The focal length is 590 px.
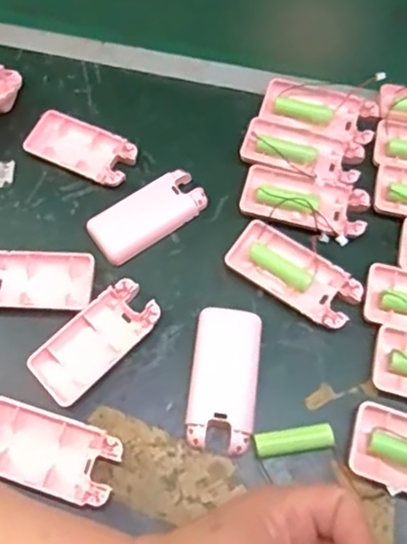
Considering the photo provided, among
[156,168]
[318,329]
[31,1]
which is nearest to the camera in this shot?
[318,329]

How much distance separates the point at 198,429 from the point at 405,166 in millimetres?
265

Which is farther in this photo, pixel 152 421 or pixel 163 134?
pixel 163 134

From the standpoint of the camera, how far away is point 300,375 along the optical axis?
1.404ft

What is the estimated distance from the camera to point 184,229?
1.553 ft

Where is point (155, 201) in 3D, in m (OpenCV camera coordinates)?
(-0.039, -0.057, 0.468)

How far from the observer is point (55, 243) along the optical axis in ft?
1.53

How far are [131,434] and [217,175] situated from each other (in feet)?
0.70

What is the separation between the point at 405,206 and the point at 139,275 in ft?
0.70

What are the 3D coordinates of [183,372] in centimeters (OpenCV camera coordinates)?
(-1.5, 7.0, 42.5)

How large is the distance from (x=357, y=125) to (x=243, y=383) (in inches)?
9.61

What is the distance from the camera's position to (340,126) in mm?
511

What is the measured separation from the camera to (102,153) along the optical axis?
496 mm

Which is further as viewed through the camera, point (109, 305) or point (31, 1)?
point (31, 1)

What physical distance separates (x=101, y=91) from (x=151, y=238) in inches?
6.58

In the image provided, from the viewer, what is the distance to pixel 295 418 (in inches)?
16.34

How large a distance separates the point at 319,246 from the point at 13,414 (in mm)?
257

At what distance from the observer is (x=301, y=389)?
16.71 inches

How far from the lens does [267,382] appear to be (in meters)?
0.43

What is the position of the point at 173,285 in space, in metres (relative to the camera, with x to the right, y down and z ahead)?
(-0.024, 0.009, 0.456)

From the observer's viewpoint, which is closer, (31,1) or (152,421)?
(152,421)

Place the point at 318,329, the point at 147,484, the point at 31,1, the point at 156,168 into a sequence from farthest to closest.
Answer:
the point at 31,1
the point at 156,168
the point at 318,329
the point at 147,484

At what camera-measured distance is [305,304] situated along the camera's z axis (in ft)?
1.45
